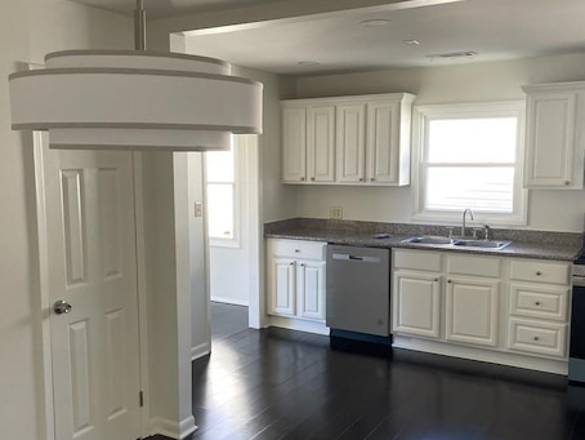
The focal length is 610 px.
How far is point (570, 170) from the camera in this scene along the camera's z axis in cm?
468

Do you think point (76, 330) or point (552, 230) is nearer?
point (76, 330)

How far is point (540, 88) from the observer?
4697mm

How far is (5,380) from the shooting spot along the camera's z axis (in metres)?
2.73

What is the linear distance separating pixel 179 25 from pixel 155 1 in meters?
0.33

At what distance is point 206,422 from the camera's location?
3.69 metres

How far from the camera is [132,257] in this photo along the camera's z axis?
3.41m

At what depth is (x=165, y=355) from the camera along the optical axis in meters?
3.49

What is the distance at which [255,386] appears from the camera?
14.1 feet

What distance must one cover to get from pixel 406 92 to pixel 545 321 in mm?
2330

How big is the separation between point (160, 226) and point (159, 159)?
0.38 meters

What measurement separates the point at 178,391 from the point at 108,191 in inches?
47.7

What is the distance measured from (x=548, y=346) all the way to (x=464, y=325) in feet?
2.03

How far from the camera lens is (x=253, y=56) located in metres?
4.79

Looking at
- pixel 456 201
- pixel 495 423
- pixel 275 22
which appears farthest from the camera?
pixel 456 201

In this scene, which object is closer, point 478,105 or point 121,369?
point 121,369

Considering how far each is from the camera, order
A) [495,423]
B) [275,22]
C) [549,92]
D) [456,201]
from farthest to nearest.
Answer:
[456,201]
[549,92]
[495,423]
[275,22]

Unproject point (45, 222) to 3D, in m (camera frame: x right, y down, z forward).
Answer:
(-1.18, 0.01, 2.88)

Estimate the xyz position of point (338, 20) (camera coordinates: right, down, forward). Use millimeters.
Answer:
(254, -1118, 3464)

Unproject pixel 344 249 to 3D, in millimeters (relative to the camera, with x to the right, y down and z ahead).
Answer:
(450, 259, 5289)

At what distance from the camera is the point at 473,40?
4.23 meters

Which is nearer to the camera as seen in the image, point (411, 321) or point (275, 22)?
point (275, 22)

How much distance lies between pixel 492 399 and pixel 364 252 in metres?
1.61
